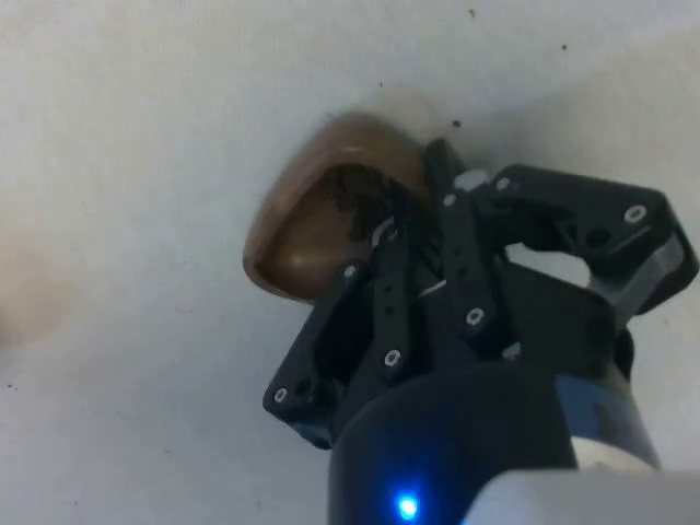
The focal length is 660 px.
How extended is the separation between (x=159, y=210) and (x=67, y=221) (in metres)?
0.044

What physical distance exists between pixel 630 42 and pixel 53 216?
24.4 centimetres

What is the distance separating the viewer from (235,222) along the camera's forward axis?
29.3 cm

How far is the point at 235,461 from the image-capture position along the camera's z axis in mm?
434

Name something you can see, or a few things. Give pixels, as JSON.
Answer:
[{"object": "cup", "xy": [307, 224]}]

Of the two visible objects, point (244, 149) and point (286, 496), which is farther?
point (286, 496)

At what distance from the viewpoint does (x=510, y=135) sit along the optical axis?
0.254m

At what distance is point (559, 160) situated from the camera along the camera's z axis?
0.851ft

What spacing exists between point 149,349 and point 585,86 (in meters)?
0.251

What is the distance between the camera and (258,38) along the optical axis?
0.770 ft

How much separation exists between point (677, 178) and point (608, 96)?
0.159ft

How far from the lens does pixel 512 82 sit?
0.784ft

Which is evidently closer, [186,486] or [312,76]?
[312,76]

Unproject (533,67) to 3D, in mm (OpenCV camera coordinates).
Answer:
(63, -73, 235)

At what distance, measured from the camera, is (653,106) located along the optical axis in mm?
241

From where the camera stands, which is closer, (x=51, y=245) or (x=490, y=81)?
(x=490, y=81)

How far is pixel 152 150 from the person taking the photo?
0.886 feet

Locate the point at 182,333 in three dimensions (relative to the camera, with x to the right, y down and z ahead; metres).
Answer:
(-0.089, 0.030, 0.348)
